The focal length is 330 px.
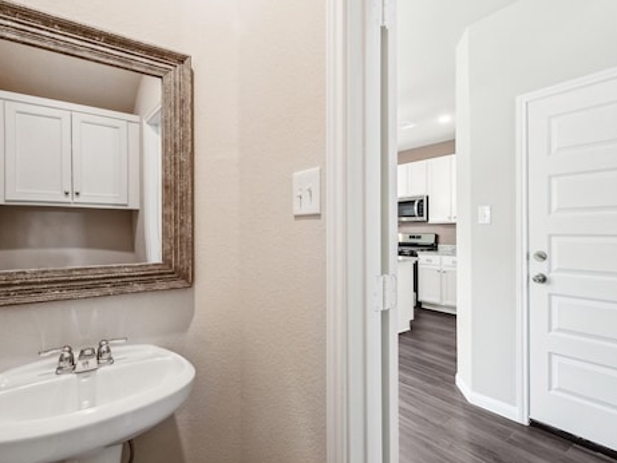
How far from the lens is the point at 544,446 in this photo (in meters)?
1.90

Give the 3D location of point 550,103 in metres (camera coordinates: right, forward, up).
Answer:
(1.40, 2.01, 0.74)

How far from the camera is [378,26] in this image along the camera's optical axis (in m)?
0.84

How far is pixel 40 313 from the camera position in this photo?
94 cm

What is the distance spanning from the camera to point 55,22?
0.95 metres

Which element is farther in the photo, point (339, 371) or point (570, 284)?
point (570, 284)

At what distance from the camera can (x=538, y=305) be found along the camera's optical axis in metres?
2.07

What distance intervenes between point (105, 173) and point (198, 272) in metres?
0.45

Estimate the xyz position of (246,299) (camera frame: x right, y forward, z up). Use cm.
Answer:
(-23, 122, -25)

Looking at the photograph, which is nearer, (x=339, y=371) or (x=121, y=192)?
(x=339, y=371)

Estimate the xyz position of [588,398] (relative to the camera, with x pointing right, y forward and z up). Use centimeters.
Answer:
(154, 191, -92)

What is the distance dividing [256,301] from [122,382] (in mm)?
457

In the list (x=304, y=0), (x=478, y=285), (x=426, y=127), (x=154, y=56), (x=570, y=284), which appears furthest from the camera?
(x=426, y=127)

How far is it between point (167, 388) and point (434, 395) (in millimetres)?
2231

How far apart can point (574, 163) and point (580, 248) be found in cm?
47

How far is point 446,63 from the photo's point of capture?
9.90 ft

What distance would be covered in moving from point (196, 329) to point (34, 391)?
47 cm

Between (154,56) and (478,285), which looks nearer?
(154,56)

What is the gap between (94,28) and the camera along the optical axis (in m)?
1.01

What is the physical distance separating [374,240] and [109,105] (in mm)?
955

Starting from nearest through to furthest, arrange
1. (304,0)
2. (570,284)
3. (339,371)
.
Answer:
1. (339,371)
2. (304,0)
3. (570,284)

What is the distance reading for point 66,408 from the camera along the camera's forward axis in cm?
87

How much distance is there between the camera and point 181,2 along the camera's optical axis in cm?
116
